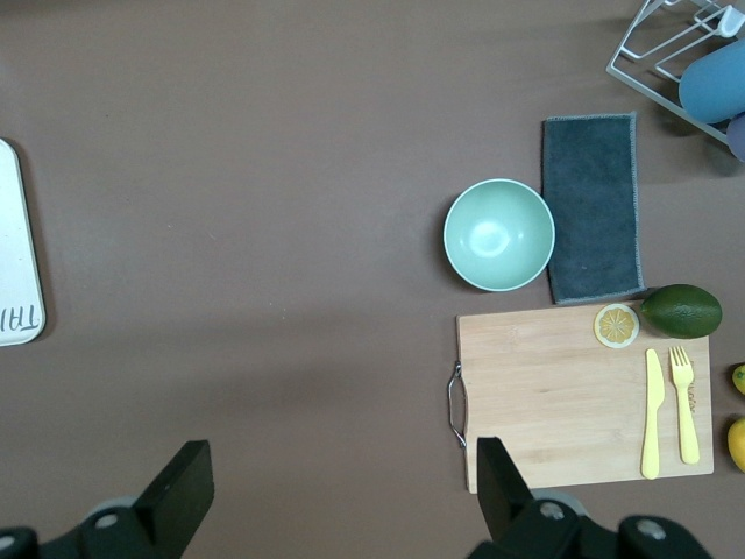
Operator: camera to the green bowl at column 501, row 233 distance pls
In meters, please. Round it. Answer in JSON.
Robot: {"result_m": 0.58}
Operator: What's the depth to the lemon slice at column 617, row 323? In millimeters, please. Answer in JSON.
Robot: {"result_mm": 579}
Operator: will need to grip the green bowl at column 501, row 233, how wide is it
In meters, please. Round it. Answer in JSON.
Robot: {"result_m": 0.13}
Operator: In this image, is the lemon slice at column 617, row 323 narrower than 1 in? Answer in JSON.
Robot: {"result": false}
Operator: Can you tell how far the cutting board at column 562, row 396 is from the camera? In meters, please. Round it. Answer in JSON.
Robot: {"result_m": 0.58}
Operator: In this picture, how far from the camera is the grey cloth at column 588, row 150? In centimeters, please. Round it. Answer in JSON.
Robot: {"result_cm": 58}
